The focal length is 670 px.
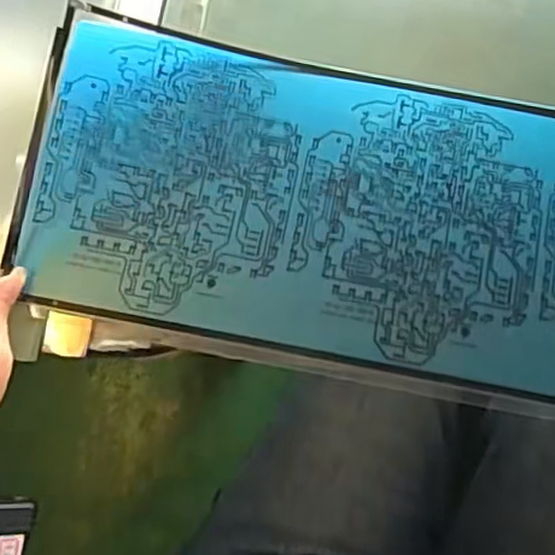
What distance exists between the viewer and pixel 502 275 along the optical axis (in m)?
0.459

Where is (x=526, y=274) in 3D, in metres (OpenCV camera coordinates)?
(0.174, -0.004, 0.457)

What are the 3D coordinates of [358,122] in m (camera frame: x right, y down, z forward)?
(0.060, -0.114, 0.476)

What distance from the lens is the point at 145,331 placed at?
18.58 inches

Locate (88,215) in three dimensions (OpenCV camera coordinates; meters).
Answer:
(-0.127, -0.045, 0.473)

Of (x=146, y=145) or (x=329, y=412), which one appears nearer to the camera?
(x=146, y=145)

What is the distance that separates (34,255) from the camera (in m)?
0.477

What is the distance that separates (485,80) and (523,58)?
3.2 cm

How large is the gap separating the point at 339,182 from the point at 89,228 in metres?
0.175

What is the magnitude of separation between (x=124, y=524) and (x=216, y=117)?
0.919m

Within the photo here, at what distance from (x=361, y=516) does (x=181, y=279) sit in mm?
235

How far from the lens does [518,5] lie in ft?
1.549

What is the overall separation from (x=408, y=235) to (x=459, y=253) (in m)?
0.037

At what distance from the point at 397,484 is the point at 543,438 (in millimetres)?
149

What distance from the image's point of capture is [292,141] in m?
0.476

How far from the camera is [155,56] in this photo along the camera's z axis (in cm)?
47.0

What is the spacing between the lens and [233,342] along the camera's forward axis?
18.49 inches

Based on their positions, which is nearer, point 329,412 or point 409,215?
point 409,215

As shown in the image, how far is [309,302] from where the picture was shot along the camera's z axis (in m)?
0.464

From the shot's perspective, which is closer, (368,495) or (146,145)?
(146,145)

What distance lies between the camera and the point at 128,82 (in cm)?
46.9
